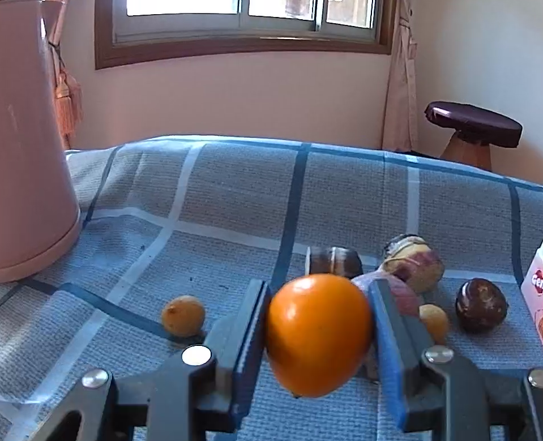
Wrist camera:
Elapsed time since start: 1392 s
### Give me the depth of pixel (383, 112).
219cm

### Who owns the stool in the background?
I can't tell from the photo.

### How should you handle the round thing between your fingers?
Hold it gently but firmly so it doesn't get squashed or roll away.

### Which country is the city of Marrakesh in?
Marrakesh is in Morocco.

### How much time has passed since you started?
1392 seconds.

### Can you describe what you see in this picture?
A dark two-fingered gripper holds a round orange object over a blue checked cloth with several small roundish items on it, with a window and a stool in the background.

